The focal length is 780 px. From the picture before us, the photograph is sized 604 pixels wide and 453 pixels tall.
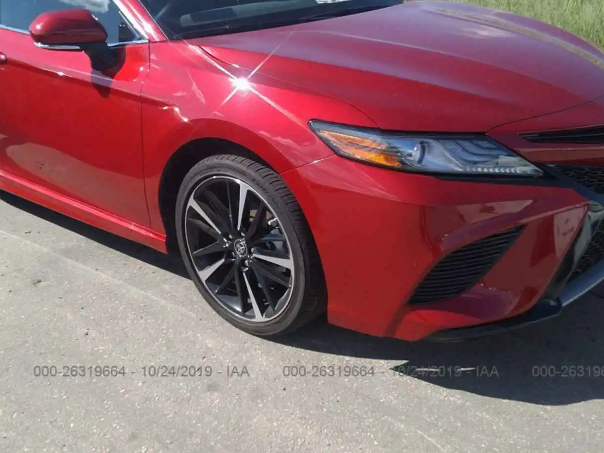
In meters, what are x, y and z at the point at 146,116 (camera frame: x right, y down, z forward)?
(-0.63, -0.44, 3.13)

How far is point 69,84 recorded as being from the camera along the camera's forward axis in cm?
340

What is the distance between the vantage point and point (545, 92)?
9.07 ft

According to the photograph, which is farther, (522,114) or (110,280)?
(110,280)

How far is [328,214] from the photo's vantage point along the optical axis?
264 centimetres

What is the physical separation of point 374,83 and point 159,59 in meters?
0.93

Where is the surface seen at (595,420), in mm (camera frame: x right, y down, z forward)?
(970, 639, 2653)

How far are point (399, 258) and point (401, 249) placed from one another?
4cm

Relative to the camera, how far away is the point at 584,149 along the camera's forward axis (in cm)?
267

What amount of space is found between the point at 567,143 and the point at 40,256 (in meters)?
2.64

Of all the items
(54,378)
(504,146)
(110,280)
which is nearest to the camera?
(504,146)

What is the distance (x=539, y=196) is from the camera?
2518mm

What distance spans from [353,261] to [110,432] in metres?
1.02

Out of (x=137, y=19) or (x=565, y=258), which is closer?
(x=565, y=258)

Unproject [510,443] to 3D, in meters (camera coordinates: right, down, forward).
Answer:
(0.66, 0.69, 2.56)

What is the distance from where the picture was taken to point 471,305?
2.59 m

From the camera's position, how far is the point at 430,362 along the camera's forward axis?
3011mm

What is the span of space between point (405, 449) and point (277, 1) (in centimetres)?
212

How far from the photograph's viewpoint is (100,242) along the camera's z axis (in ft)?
13.5

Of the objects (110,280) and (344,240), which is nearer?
(344,240)

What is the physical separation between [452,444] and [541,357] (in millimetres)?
622

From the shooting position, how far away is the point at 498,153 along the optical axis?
2533 mm

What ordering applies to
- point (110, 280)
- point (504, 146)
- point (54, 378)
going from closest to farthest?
1. point (504, 146)
2. point (54, 378)
3. point (110, 280)
